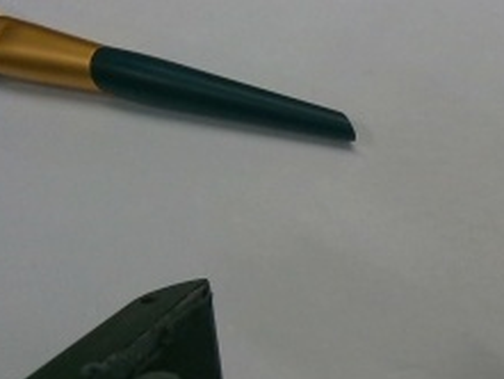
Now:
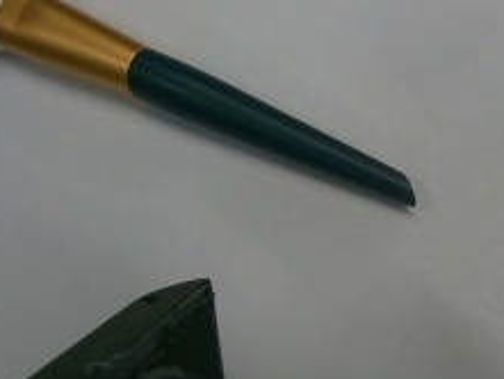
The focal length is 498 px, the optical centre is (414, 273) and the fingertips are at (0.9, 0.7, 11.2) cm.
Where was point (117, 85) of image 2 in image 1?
[84, 82]
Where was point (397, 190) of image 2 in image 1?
[337, 126]
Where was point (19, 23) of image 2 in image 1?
out of view
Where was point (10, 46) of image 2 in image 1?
out of view
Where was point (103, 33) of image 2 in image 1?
[68, 39]
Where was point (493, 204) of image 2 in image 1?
[431, 131]
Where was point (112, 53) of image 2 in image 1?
[77, 53]
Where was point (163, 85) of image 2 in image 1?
[123, 72]
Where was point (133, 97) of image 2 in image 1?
[99, 91]
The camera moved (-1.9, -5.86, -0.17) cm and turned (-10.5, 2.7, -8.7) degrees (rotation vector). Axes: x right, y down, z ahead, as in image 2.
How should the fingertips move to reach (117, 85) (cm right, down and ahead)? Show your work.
Same point in image 1: (84, 82)
Lens distortion: small
With the camera's turn undone = (84, 82) rotated by (10.5, -2.7, 8.7) degrees = (56, -100)
Parallax in y = -100 - 85 = -185 px
Pixels from centre = -100 - 273 = -373 px
Depth = (focal length * move down - pixels from centre * move ahead) / parallax = (498 * (-5.86) - (-373) * (-0.17)) / (-185) = (-2918.28 - 63.41) / (-185) = -2981.69 / (-185) = 16.1 cm
Right of the camera = (x - centre x) * depth / focal length = (117 - 414) * 16.1 / 498 = -9.6 cm
Down from the camera = (y - centre y) * depth / focal length = (85 - 273) * 16.1 / 498 = -6.1 cm
Offset = (right, down, depth) - fingertips = (-9.6, -6.1, 16.1) - (0.9, 0.7, 11.2) = (-10.5, -6.8, 4.9) cm
Between the fingers? no
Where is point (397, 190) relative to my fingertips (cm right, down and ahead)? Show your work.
Same point in image 1: (337, 126)
Lens distortion: small
With the camera's turn undone = (337, 126) rotated by (10.5, -2.7, 8.7) degrees = (338, 5)
Parallax in y = 5 - 190 = -185 px
Pixels from centre = 5 - 273 = -268 px
Depth = (focal length * move down - pixels from centre * move ahead) / parallax = (498 * (-5.86) - (-268) * (-0.17)) / (-185) = (-2918.28 - 45.56) / (-185) = -2963.84 / (-185) = 16.0 cm
Right of the camera = (x - centre x) * depth / focal length = (397 - 414) * 16.0 / 498 = -0.5 cm
Down from the camera = (y - centre y) * depth / focal length = (190 - 273) * 16.0 / 498 = -2.7 cm
Offset = (right, down, depth) - fingertips = (-0.5, -2.7, 16.0) - (0.9, 0.7, 11.2) = (-1.4, -3.4, 4.8) cm
Between the fingers? no
